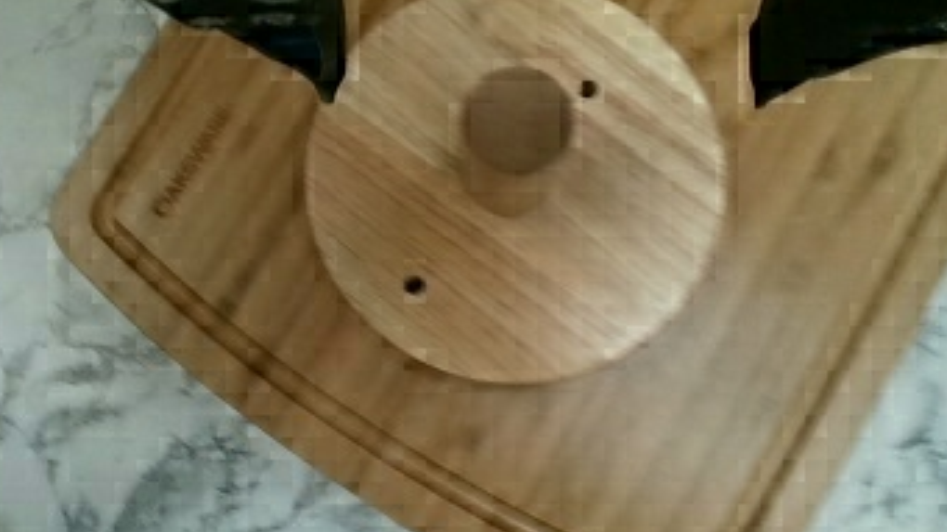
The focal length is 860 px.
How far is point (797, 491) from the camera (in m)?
0.295
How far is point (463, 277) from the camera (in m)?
0.293
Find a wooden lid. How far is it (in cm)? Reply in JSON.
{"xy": [516, 179], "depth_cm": 23.4}
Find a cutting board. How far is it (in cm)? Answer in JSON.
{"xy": [630, 477], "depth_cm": 30.1}
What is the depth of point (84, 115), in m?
0.365
